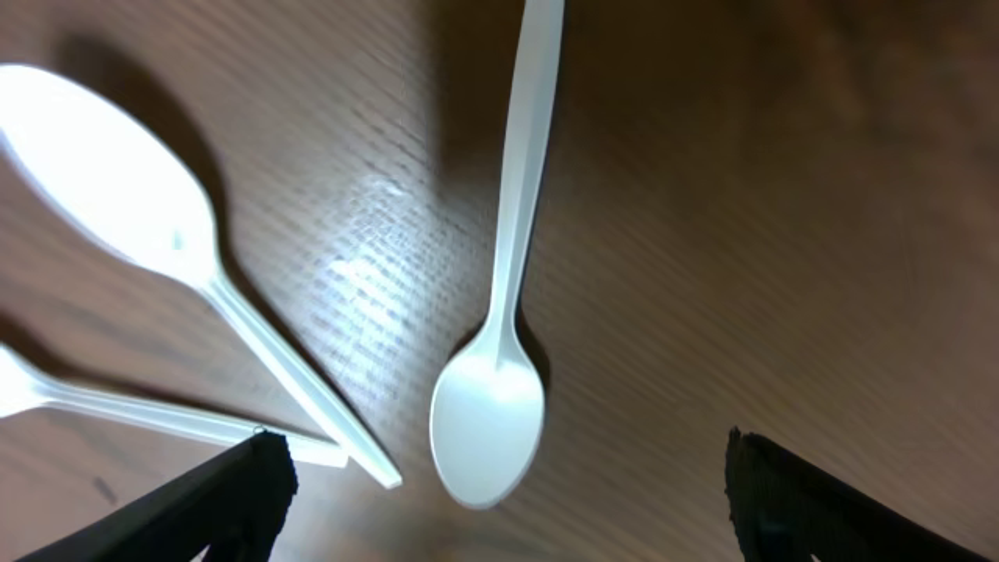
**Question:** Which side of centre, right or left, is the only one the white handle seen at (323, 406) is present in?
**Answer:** left

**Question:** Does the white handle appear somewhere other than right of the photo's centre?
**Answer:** yes

